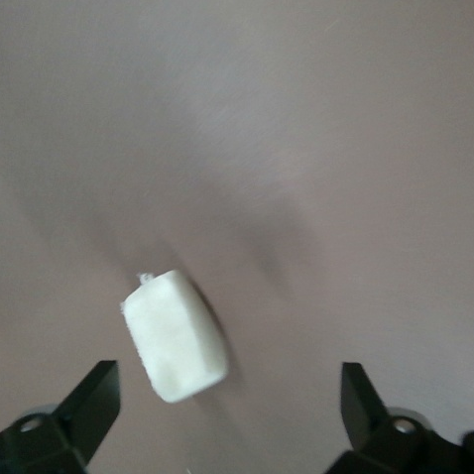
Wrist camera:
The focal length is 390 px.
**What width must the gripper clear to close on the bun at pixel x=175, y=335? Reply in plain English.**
The width of the bun at pixel x=175, y=335 is 4.8 centimeters.

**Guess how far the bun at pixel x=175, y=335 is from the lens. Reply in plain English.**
Seen from the camera, the bun at pixel x=175, y=335 lies at a depth of 20.3 centimeters.

